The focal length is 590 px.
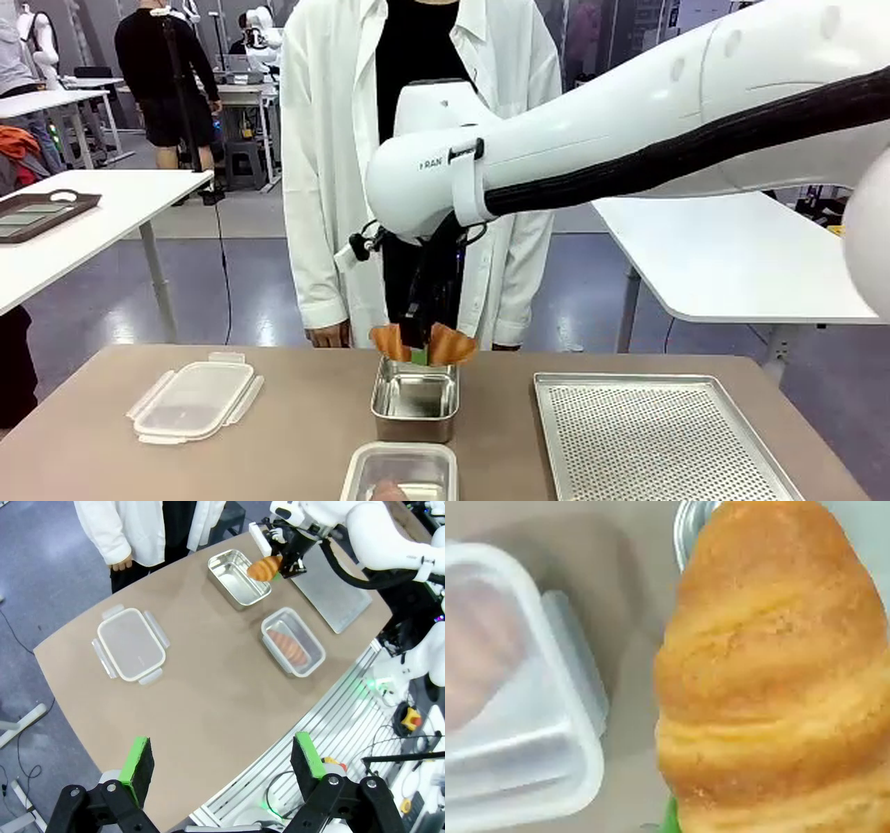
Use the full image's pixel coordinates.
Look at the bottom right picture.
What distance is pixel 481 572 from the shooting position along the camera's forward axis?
244mm

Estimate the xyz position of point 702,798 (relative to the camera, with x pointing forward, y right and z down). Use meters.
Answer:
(0.103, 0.006, 0.023)

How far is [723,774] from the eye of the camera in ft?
0.32

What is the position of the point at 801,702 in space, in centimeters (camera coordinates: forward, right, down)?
(9.5, 2.2, 0.6)

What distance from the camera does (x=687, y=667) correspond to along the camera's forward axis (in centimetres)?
10.2

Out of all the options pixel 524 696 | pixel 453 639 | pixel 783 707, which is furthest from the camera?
pixel 524 696

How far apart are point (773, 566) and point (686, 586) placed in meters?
0.02

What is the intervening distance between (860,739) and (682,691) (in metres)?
0.03

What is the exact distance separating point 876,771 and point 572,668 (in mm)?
175

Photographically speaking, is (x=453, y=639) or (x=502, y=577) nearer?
(x=502, y=577)

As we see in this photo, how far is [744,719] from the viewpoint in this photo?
9.8 cm

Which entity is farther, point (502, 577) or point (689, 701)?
point (502, 577)

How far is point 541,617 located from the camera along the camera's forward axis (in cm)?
23.8

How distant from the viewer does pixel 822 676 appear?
0.10m

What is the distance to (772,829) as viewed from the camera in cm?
9.7

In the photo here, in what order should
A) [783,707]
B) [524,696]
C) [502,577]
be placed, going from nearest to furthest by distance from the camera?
[783,707]
[502,577]
[524,696]

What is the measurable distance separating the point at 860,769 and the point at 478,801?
0.819 ft

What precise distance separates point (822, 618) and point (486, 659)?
0.753ft

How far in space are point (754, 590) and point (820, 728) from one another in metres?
0.03

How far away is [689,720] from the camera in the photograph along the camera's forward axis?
0.339ft

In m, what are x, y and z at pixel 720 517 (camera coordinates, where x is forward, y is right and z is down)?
(0.105, 0.009, -0.027)

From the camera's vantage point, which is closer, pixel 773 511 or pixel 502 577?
pixel 773 511

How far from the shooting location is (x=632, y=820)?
0.35 m
